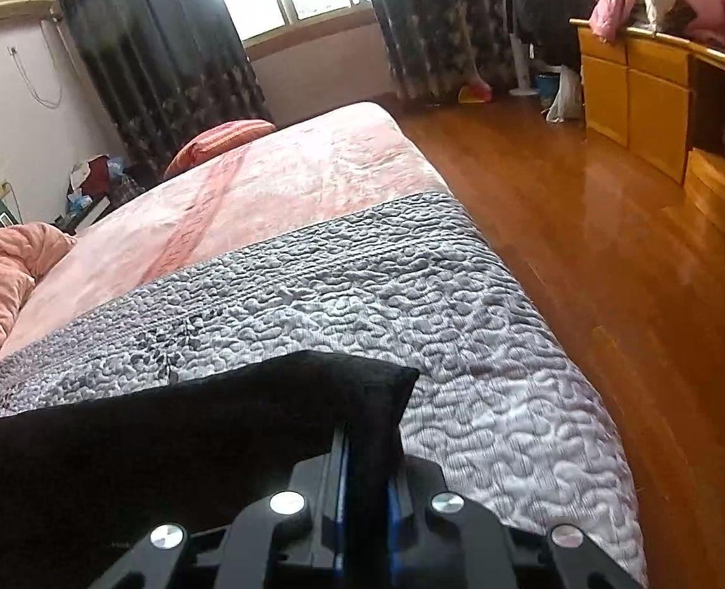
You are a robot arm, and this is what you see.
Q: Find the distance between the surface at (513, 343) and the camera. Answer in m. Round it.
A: 0.37 meters
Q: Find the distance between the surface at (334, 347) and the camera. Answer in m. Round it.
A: 0.44 meters
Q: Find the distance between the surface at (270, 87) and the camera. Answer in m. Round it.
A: 2.74 meters
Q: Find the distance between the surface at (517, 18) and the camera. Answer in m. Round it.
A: 1.67 meters
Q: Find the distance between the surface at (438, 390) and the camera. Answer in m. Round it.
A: 0.36 meters
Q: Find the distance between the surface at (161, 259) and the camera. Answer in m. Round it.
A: 0.82 meters
